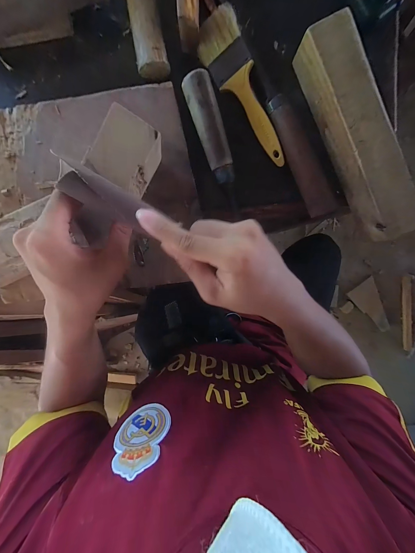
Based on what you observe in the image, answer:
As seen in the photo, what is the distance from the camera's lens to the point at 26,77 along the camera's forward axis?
0.870ft

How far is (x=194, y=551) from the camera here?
14.6 cm

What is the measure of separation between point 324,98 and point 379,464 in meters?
0.384

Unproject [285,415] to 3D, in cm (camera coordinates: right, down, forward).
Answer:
(8.7, 15.4, 24.6)

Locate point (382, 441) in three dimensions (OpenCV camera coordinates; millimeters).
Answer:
(176, 166, 222)

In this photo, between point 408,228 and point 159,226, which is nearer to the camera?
point 159,226

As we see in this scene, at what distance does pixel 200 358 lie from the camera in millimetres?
342

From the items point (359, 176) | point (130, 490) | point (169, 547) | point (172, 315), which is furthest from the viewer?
point (172, 315)

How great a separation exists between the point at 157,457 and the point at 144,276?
7.22 inches

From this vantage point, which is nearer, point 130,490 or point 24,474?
point 130,490

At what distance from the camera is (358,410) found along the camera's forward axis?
0.249 meters

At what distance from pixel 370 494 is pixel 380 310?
3.686 ft

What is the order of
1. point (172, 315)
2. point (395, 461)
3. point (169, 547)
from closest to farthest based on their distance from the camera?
point (169, 547) < point (395, 461) < point (172, 315)

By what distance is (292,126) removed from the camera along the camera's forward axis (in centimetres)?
26.4

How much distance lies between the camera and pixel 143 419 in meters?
0.243

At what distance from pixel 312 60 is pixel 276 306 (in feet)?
0.894

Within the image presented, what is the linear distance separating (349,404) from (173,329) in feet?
0.934

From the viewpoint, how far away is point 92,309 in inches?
8.40

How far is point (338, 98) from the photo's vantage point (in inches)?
9.47

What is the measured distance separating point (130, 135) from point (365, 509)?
1.149 ft

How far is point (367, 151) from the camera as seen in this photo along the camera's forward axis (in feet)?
0.806

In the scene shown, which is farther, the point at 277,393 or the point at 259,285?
the point at 277,393

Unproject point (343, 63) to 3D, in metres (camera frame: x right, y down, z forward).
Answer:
(0.144, -0.226, 0.235)
